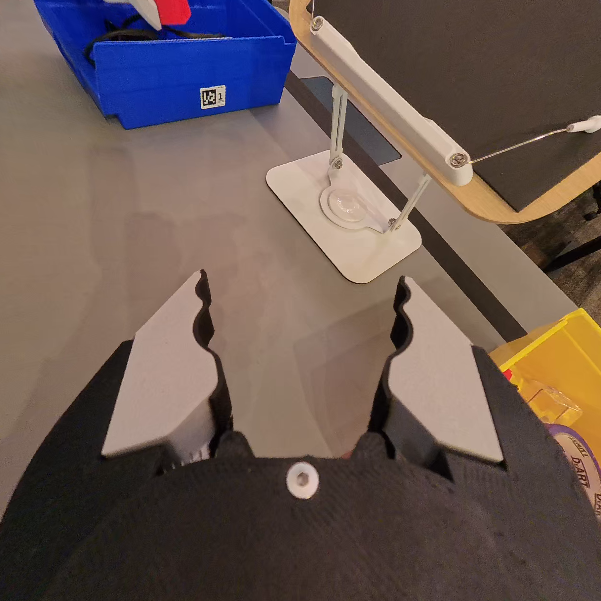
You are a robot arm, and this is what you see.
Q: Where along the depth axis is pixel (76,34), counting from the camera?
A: 39.3 cm
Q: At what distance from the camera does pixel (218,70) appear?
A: 36.7 cm
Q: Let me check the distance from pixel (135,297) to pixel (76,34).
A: 43.7 cm
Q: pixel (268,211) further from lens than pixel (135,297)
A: yes
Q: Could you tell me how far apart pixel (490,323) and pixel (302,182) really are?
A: 34.6 cm
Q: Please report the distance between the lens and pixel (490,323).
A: 38.3 cm
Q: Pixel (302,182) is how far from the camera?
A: 40.7 cm
